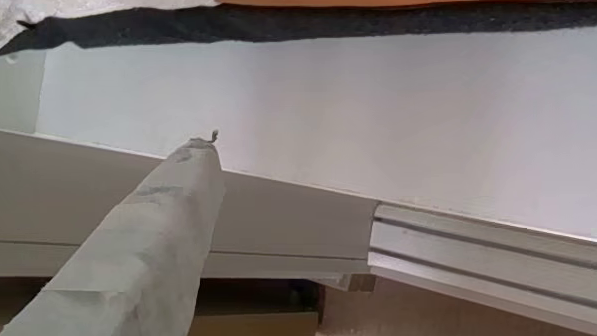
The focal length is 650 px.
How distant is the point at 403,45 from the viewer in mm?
286

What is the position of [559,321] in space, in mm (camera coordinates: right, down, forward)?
(305, 180, 713)

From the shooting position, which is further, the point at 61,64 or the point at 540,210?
the point at 61,64

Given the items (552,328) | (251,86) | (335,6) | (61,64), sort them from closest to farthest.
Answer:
1. (335,6)
2. (251,86)
3. (61,64)
4. (552,328)

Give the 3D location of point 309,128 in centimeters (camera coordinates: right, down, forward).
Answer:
(0.6, -2.0, 33.0)

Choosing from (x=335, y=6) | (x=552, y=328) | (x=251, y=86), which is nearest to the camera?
(x=335, y=6)

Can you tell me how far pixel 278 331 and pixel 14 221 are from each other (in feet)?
1.71

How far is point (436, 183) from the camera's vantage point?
27.2 centimetres

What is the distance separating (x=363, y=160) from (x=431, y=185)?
40 mm

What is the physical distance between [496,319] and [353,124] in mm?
600

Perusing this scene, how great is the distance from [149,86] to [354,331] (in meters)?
0.66

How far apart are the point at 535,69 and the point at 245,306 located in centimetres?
78.0

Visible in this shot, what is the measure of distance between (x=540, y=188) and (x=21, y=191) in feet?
1.46

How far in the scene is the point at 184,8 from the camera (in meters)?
0.29

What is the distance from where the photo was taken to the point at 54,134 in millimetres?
530

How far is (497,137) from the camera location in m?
0.25

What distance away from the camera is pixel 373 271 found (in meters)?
0.92

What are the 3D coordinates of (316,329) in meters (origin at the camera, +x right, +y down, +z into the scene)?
(0.031, 0.264, 1.050)

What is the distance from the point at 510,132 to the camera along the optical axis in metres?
0.25

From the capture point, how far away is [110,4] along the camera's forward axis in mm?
322

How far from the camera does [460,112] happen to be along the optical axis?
264 millimetres

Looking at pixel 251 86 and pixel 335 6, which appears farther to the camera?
pixel 251 86

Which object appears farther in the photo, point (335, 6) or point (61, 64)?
point (61, 64)
